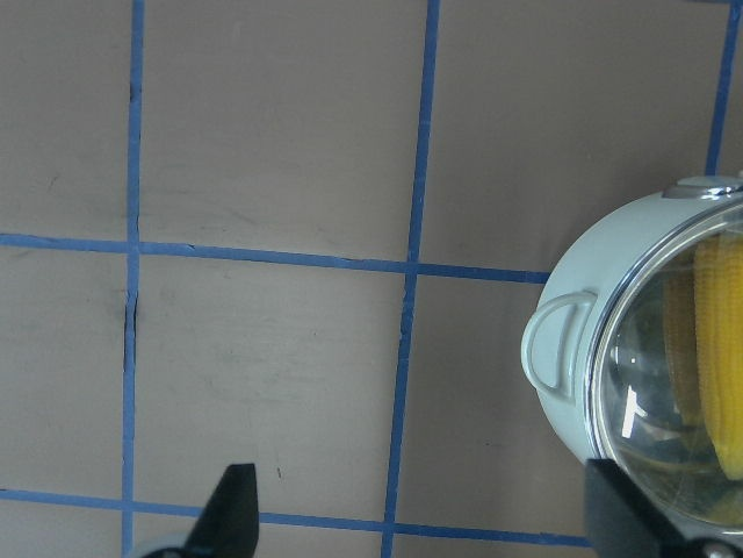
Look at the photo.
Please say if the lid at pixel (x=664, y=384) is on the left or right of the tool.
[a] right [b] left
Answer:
[a] right
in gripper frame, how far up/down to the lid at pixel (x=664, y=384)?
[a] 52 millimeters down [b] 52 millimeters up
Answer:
[a] 52 millimeters down
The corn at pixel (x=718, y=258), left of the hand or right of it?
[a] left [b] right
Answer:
[b] right
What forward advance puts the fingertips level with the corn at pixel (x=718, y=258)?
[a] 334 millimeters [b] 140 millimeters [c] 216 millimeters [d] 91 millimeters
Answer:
[c] 216 millimeters
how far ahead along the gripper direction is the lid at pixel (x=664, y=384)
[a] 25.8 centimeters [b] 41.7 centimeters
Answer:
[a] 25.8 centimeters
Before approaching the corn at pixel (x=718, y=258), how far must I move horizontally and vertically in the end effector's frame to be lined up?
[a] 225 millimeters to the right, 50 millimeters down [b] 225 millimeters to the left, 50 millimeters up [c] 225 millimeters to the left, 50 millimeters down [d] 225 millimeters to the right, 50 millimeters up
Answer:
[d] 225 millimeters to the right, 50 millimeters up
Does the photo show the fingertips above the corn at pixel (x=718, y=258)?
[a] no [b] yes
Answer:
[a] no
